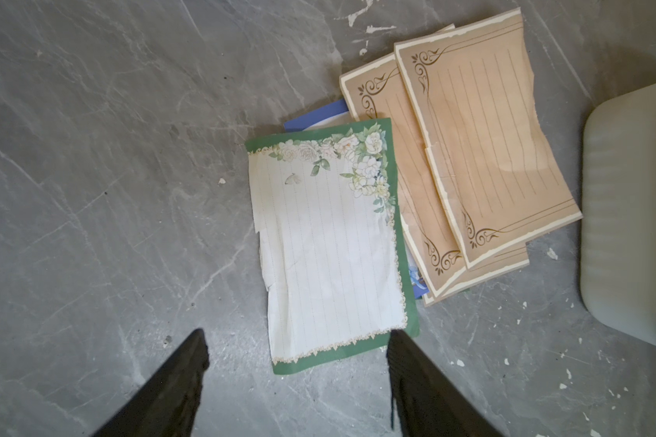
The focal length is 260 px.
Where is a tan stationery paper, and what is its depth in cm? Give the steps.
Pixel: (505, 196)
Endpoints: (456, 28), (520, 242)
Apparent span = sqrt((520 - 456)**2 + (242 - 28)**2) = 223 px
Actual span ~ 18.4 cm
Distance from the camera = focal length * actual span / apparent span = 260 * 18.4 / 223 = 21.5 cm
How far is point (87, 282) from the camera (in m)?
0.17
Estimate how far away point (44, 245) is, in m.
0.17
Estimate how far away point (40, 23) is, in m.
0.17
